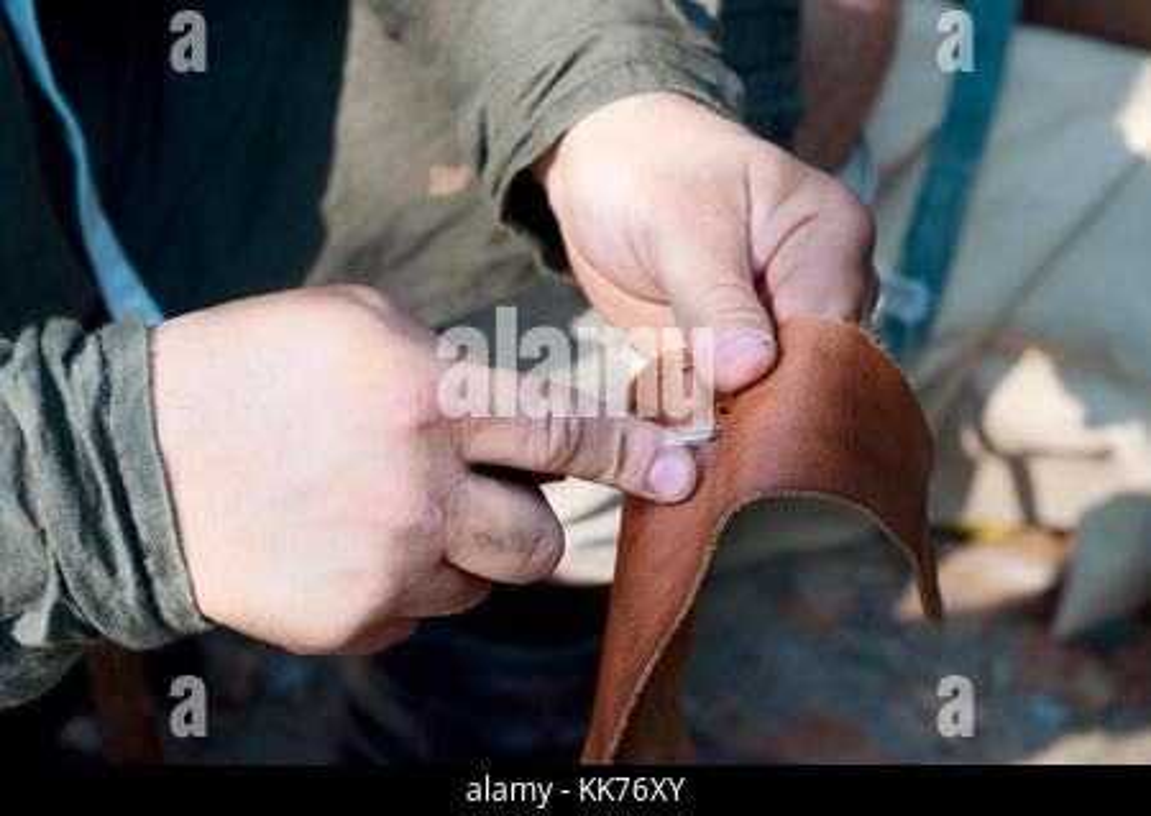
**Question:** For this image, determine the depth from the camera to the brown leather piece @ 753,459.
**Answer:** 57.9 cm

